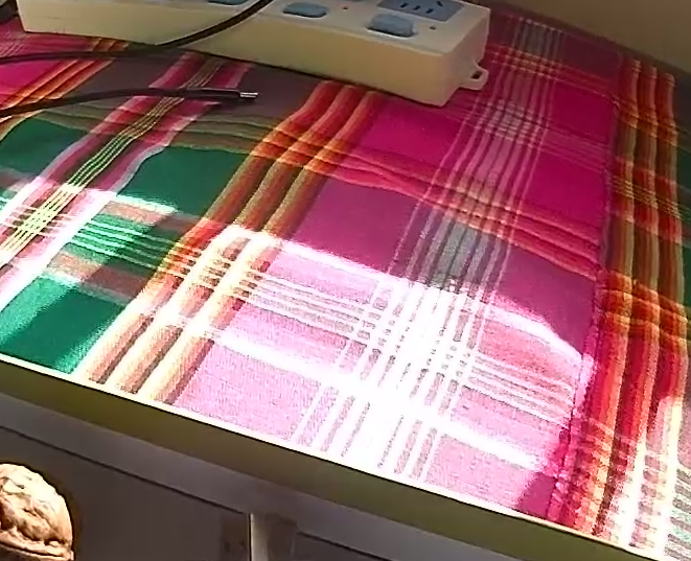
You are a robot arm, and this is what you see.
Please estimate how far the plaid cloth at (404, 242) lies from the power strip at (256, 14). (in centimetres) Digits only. 14.8
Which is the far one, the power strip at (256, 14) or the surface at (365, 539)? power strip at (256, 14)
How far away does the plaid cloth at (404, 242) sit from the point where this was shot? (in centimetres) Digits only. 20.3
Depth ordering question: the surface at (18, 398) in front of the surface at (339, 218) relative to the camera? Yep
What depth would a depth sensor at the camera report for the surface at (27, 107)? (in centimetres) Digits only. 24.6
